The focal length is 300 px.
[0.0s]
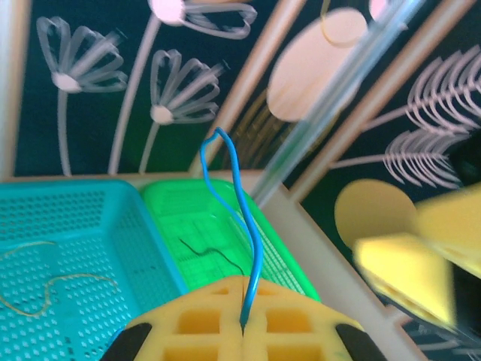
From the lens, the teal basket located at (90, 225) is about 53.7 cm away.
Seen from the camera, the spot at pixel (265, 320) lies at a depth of 6.8 cm.
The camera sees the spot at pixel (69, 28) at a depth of 33.0 cm.
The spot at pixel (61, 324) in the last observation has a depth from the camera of 42.0 cm.
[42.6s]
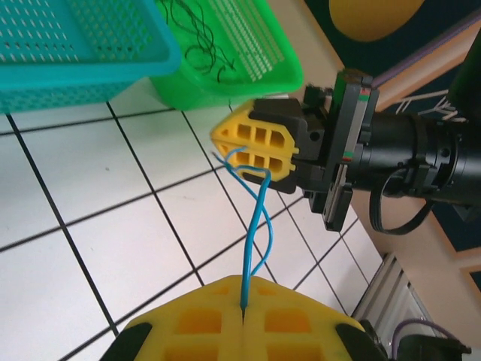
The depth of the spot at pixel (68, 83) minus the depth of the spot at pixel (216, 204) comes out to -17.4 cm.
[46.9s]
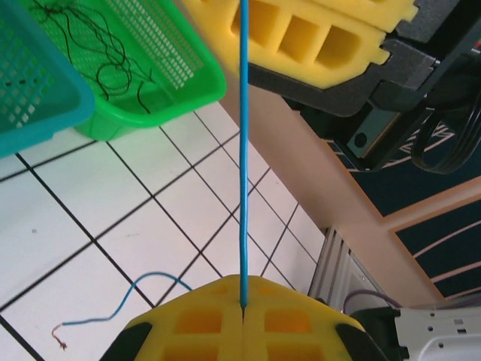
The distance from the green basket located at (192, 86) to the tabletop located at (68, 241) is 31.1 cm.
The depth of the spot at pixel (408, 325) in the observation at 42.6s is 56.6 cm.
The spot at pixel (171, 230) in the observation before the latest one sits 33.5 cm from the camera.
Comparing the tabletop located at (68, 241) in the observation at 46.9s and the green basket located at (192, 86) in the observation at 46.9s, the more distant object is the green basket.
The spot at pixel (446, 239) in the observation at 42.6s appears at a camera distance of 57.1 cm.
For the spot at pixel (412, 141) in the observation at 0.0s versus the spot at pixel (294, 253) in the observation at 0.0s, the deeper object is the spot at pixel (294, 253) in the observation at 0.0s.
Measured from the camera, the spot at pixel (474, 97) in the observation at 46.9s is 11.9 cm away.
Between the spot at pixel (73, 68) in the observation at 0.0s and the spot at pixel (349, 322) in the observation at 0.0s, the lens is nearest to the spot at pixel (349, 322) in the observation at 0.0s.
